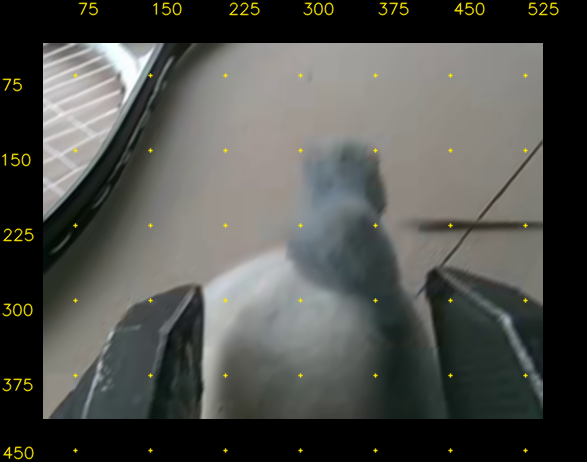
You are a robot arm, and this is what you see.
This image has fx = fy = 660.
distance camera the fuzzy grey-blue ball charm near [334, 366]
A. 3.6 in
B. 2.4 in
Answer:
A.
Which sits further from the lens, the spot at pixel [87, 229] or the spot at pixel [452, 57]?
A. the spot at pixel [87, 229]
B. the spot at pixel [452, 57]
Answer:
B.
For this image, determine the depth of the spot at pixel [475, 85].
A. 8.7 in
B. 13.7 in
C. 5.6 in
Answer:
B.
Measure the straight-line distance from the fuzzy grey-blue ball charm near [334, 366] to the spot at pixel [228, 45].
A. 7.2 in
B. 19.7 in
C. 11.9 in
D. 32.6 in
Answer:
C.
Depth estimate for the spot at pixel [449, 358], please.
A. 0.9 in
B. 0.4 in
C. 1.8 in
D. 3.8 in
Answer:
D.
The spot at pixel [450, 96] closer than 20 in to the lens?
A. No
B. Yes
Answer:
B.
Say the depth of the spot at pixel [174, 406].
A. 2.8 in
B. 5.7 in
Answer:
A.
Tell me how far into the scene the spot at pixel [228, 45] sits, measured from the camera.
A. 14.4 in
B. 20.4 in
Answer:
A.
